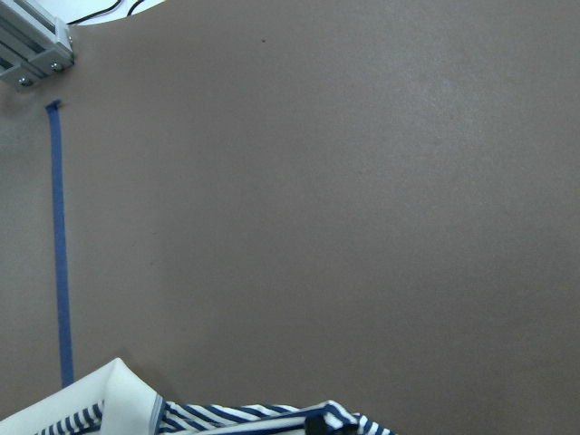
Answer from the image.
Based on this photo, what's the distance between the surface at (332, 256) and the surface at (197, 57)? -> 18.7 cm
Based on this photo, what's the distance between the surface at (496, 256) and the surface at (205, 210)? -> 17.9 cm
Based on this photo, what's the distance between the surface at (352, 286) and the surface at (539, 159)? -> 12.5 cm
